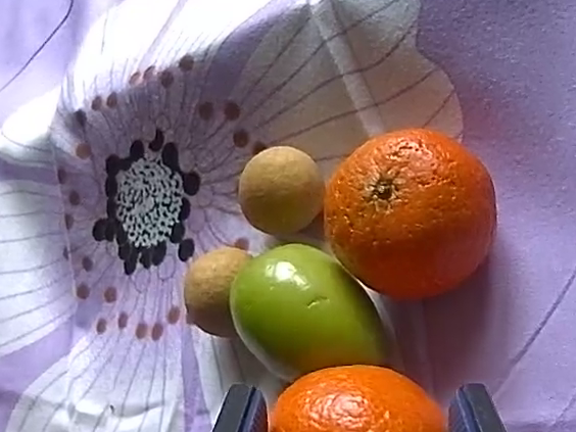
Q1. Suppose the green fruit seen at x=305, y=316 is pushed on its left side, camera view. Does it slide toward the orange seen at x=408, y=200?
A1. Yes

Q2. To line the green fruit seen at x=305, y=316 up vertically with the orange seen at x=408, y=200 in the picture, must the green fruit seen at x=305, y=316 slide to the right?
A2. Yes

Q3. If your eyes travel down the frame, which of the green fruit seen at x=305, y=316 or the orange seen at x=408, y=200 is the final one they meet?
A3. The green fruit

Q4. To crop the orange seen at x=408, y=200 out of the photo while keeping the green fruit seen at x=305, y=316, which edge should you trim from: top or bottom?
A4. Top

